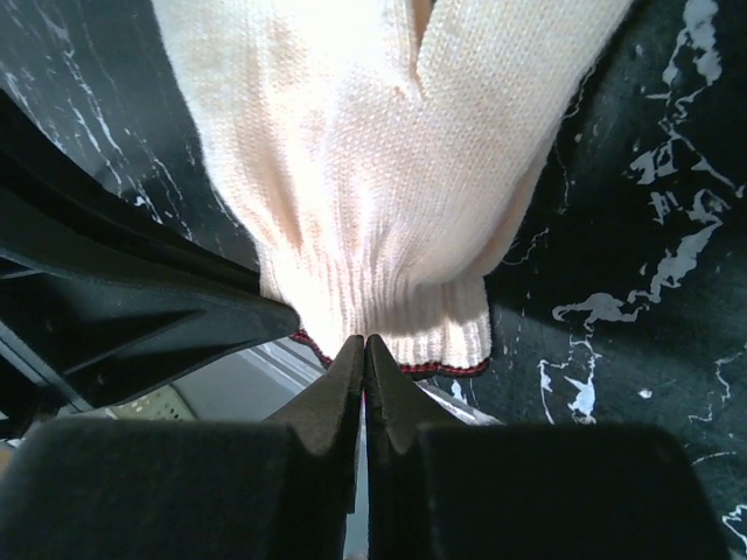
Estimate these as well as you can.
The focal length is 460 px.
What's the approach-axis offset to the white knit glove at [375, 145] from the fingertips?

around 1.3 cm

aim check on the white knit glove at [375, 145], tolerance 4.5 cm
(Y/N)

N

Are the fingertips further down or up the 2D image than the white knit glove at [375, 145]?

down

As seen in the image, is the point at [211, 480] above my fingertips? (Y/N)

N

